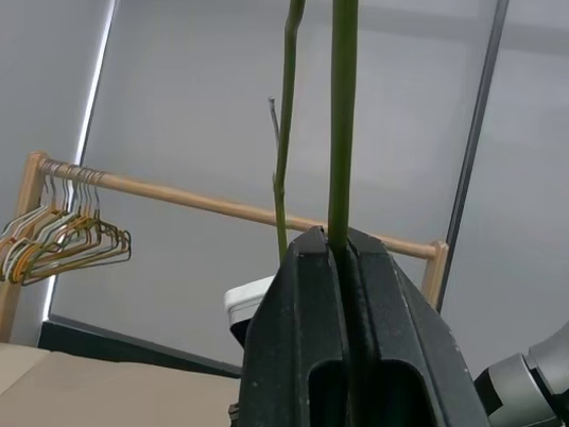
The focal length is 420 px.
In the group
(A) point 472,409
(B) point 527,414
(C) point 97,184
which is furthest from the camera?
(C) point 97,184

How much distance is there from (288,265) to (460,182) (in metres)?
1.339

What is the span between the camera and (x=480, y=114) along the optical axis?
4.203 feet

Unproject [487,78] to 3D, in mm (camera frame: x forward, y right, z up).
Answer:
(1278, 628, 419)

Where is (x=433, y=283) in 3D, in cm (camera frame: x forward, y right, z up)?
(75.5, 27.2, -12.7)

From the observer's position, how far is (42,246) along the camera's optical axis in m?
0.662

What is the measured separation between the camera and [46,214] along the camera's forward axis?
0.718 metres

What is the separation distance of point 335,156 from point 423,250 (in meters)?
0.728

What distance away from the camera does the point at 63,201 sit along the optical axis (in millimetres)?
747

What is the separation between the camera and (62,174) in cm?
73.5

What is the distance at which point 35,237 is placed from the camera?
2.203ft

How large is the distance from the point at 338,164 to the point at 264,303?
1.16 inches

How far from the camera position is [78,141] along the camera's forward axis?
4.380 feet

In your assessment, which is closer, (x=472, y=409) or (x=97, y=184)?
(x=472, y=409)

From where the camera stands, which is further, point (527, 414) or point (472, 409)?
point (527, 414)

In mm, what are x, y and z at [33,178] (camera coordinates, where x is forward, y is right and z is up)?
(727, -437, 60)

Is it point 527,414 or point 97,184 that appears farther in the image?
point 97,184

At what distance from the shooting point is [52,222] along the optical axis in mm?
706

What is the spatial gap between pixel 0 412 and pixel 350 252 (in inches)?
23.87

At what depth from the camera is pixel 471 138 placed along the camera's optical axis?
128.5cm

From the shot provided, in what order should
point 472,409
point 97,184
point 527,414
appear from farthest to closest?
point 97,184, point 527,414, point 472,409

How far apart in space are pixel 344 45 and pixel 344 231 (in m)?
0.035
